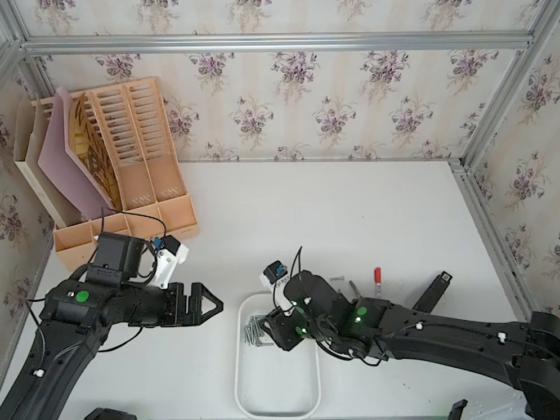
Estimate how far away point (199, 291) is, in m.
0.64
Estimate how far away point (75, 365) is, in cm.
53.7
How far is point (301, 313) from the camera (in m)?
0.65
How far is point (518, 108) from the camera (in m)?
1.06
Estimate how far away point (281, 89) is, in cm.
110.2
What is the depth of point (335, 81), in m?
1.09
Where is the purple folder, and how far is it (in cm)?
(58, 161), 85.6 cm
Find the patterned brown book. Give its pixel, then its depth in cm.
(88, 145), 99.4 cm
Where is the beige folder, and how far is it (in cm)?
(29, 140), 84.2 cm
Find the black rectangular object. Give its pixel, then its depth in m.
(429, 299), 0.947 m
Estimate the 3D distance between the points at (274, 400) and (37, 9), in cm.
98.2
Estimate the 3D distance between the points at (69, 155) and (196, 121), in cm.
41.9
